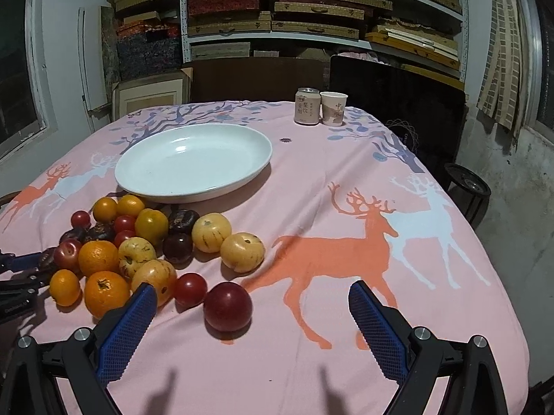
1. I'd like to know the width of the red fruit @ (228, 304). Reply in plain English.
Looks like 0.036 m.
